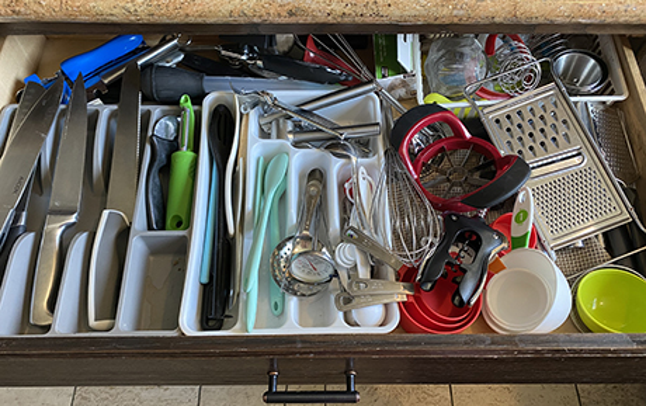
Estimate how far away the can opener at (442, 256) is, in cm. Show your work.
Edges: (489, 226), (452, 303)
Real span parallel to the image plane ≈ 10.5 cm
Span in the image = √((489 − 452)² + (303 − 226)²) = 85 px
Focal length ≈ 480 px
Distance = focal length × real span ÷ span in the image = 480 × 10.5 ÷ 85 = 59.3 cm
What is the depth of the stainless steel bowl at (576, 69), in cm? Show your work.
Edges: (552, 71), (608, 72)
Real span parallel to the image plane ≈ 9.4 cm
Span in the image = √((608 − 552)² + (72 − 71)²) = 56 px
Distance = focal length × real span ÷ span in the image = 480 × 9.4 ÷ 56 = 80.6 cm
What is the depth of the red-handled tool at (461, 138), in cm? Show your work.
Edges: (397, 118), (514, 194)
Real span parallel to the image plane ≈ 20.0 cm
Span in the image = √((514 − 397)² + (194 − 118)²) = 140 px
Distance = focal length × real span ÷ span in the image = 480 × 20.0 ÷ 140 = 68.6 cm
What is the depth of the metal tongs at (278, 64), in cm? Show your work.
Edges: (197, 46), (340, 83)
Real span parallel to the image plane ≈ 24.7 cm
Span in the image = √((340 − 197)² + (83 − 46)²) = 148 px
Distance = focal length × real span ÷ span in the image = 480 × 24.7 ÷ 148 = 80.1 cm
